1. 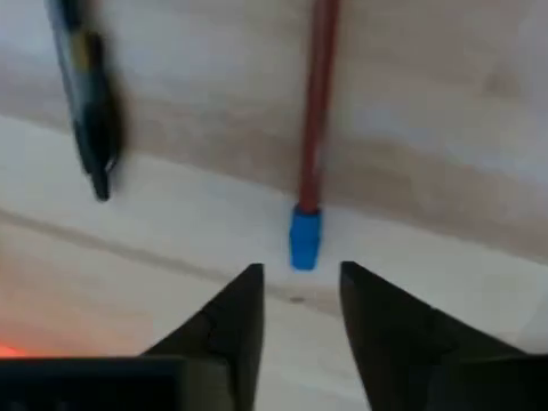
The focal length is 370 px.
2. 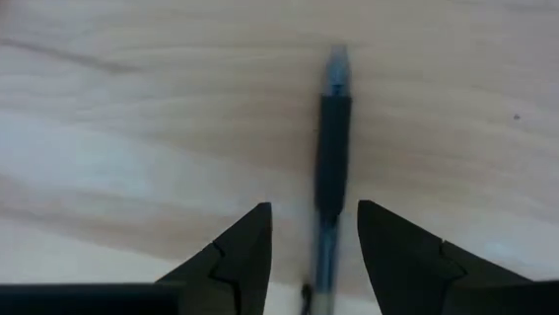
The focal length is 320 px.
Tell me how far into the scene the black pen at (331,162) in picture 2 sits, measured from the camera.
4.5 inches.

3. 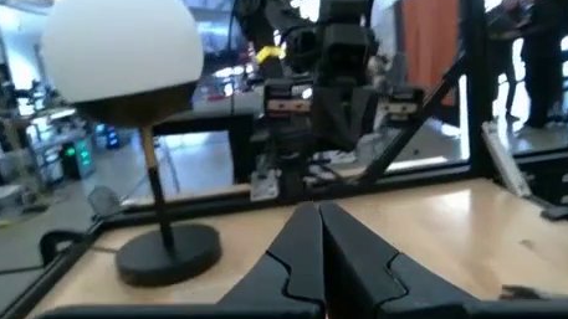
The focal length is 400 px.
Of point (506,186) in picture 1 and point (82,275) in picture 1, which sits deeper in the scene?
Point (82,275) in picture 1.

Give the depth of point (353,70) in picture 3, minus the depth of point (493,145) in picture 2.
13.7 inches.

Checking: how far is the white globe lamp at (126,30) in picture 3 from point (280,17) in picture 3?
10.1 inches.

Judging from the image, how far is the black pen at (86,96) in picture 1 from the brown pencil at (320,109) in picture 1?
2.9 inches.

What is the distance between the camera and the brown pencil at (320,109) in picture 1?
4.5 inches.

